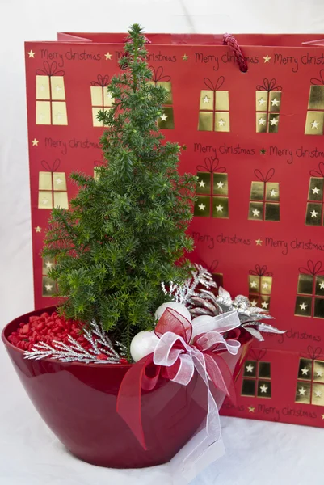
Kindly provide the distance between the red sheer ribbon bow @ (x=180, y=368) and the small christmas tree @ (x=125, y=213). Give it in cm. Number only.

17

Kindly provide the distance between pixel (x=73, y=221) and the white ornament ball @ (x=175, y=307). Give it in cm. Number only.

15

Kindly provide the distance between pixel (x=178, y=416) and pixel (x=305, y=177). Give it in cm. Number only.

31

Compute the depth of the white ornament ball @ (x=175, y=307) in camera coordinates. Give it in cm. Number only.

99

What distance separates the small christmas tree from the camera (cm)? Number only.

98

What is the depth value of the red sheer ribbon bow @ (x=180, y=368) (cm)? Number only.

94

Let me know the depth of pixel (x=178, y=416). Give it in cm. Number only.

97

